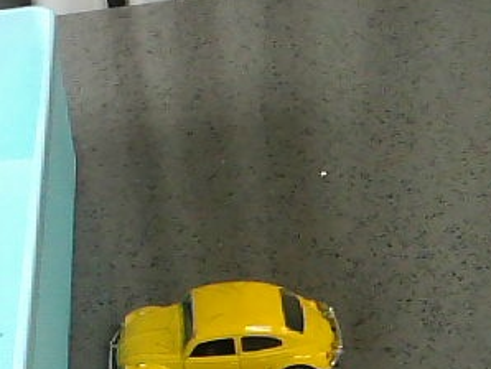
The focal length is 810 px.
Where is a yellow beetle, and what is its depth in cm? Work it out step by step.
Pixel: (233, 331)
Endpoints: (111, 349), (338, 326)
Apparent size = sqrt((338 - 111)^2 + (349 - 326)^2) = 228 px
Physical size ≈ 11.1 cm
Distance = focal length * physical size / apparent size = 810 * 11.1 / 228 = 39.4 cm
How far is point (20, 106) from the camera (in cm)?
50.7
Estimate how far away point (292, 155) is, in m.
0.513
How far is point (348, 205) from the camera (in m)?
0.475
